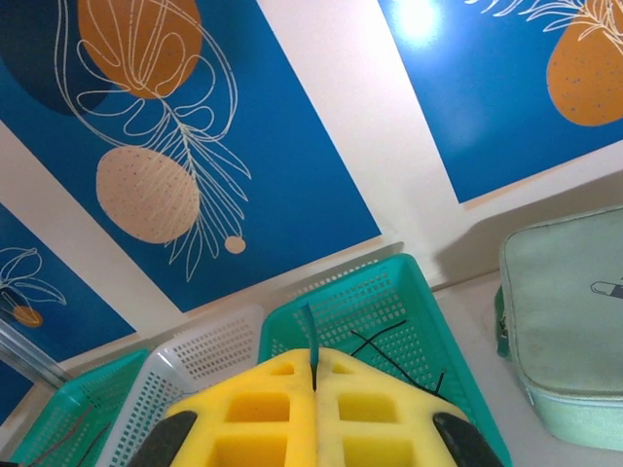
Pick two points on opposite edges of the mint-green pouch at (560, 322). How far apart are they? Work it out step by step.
Physical size ≈ 25.6 cm
Edge pixels: (560, 219), (560, 438)
Size in the image = 438 − 219 = 219 px
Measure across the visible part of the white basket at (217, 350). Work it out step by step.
Physical size ≈ 29.6 cm
Edge pixels: (111, 431), (262, 312)
Size in the image = √((262 − 111)² + (431 − 312)²) = 192 px
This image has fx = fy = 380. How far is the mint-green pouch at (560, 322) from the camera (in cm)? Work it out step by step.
Depth = focal length × physical size ÷ size in the image = 380 × 25.6 ÷ 219 = 44.4 cm
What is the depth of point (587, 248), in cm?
43.8
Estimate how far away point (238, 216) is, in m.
0.61
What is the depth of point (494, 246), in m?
0.60
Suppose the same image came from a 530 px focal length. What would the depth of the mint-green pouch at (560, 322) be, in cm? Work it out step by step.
Depth = focal length × physical size ÷ size in the image = 530 × 25.6 ÷ 219 = 62.0 cm
